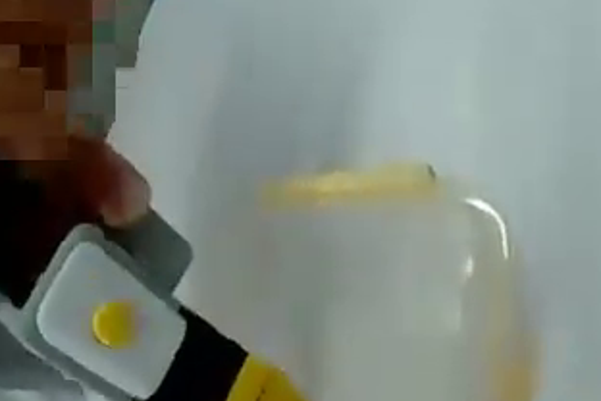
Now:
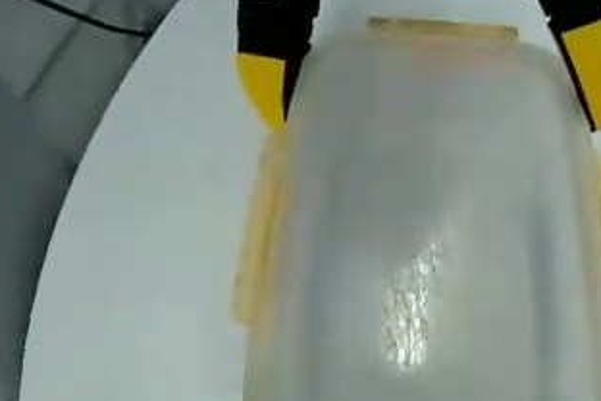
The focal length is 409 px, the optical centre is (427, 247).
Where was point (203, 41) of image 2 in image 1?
[183, 13]
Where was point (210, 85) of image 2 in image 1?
[190, 51]
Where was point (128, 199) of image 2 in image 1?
[141, 155]
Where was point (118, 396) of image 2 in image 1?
hidden
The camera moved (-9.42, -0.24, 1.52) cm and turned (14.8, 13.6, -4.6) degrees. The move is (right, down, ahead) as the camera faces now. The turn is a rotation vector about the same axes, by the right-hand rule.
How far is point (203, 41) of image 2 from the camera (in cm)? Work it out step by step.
Same point in image 1: (183, 13)
Lens distortion: too large to triangulate
Depth by eye: about 23.8 cm
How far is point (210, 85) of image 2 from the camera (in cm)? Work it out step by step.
Same point in image 1: (190, 51)
Lens distortion: too large to triangulate
Depth by eye: about 22.2 cm
